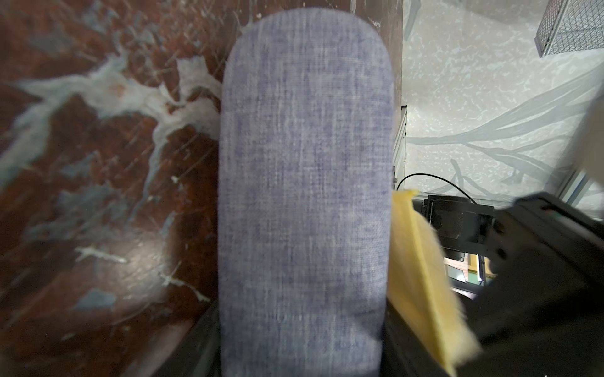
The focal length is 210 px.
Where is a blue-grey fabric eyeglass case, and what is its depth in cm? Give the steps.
Location: (303, 195)
Edge pixels: (218, 186), (391, 190)
Size in the image = √((391 − 218)² + (190 − 186)²) = 173 px
True size ≈ 6.1 cm
Distance = focal length × true size / size in the image = 210 × 6.1 / 173 = 7.4 cm
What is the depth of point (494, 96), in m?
0.474
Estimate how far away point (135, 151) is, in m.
0.063
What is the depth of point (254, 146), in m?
0.069
